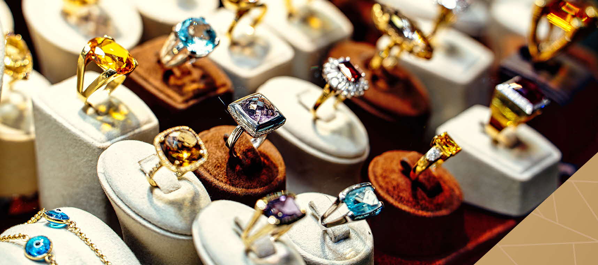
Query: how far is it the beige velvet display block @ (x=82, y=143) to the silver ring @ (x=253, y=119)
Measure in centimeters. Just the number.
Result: 6.2
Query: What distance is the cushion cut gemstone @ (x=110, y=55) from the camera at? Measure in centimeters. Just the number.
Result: 28.5
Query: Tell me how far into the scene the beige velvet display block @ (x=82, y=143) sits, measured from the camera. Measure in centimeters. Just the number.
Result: 28.5
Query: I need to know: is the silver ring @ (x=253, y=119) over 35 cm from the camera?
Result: no
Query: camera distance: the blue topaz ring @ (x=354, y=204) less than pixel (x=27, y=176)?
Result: yes
